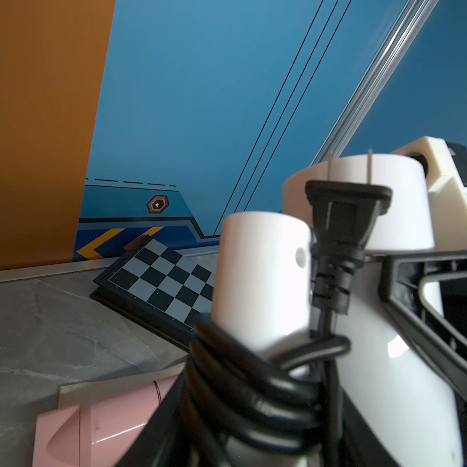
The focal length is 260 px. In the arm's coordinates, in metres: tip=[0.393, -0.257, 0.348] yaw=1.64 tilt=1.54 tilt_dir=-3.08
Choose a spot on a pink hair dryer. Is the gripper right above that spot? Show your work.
Pink hair dryer: pixel (95, 429)
Where the gripper would land: (258, 377)
Offset right in the image ≈ -0.051 m
Offset up in the image ≈ 0.085 m (measured in the arm's xy plane; from this camera angle, the point appears below the landing spot)
Image right, in the arm's axes = (cos(yaw), sin(yaw)) = (cos(1.64), sin(1.64)) = (-0.069, 0.998)
Image up, in the arm's axes = (-sin(yaw), cos(yaw)) = (-0.998, -0.069)
Move = offset right * image right + offset up * image up = -0.051 * (-0.069, 0.998) + 0.085 * (-0.998, -0.069) = (-0.081, -0.057) m
New position = tip + move = (0.393, -0.257) + (-0.081, -0.057) = (0.312, -0.314) m
Length of the move = sqrt((-0.081)^2 + (-0.057)^2) = 0.099 m
Lined up (within 0.02 m)? 0.099 >= 0.02, so no
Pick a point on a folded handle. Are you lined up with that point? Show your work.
Folded handle: pixel (264, 282)
Where the gripper would land: (258, 377)
Offset right in the image ≈ -0.018 m (measured in the arm's xy plane; from this camera angle, the point appears right of the landing spot)
Offset up in the image ≈ -0.002 m
Image right, in the arm's axes = (cos(yaw), sin(yaw)) = (cos(1.64), sin(1.64)) = (-0.069, 0.998)
Image up, in the arm's axes = (-sin(yaw), cos(yaw)) = (-0.998, -0.069)
Move = offset right * image right + offset up * image up = -0.018 * (-0.069, 0.998) + (-0.002) * (-0.998, -0.069) = (0.003, -0.018) m
New position = tip + move = (0.393, -0.257) + (0.003, -0.018) = (0.396, -0.275) m
Length of the move = sqrt(0.003^2 + (-0.018)^2) = 0.018 m
Lined up (within 0.02 m)? 0.018 < 0.02, so yes
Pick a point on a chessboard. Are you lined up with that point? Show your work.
Chessboard: pixel (163, 279)
Where the gripper would land: (258, 377)
Offset right in the image ≈ -0.054 m
Offset up in the image ≈ 0.330 m
Image right, in the arm's axes = (cos(yaw), sin(yaw)) = (cos(1.64), sin(1.64)) = (-0.069, 0.998)
Image up, in the arm's axes = (-sin(yaw), cos(yaw)) = (-0.998, -0.069)
Move = offset right * image right + offset up * image up = -0.054 * (-0.069, 0.998) + 0.330 * (-0.998, -0.069) = (-0.326, -0.077) m
New position = tip + move = (0.393, -0.257) + (-0.326, -0.077) = (0.067, -0.334) m
Length of the move = sqrt((-0.326)^2 + (-0.077)^2) = 0.335 m
Lined up (within 0.02 m)? 0.335 >= 0.02, so no
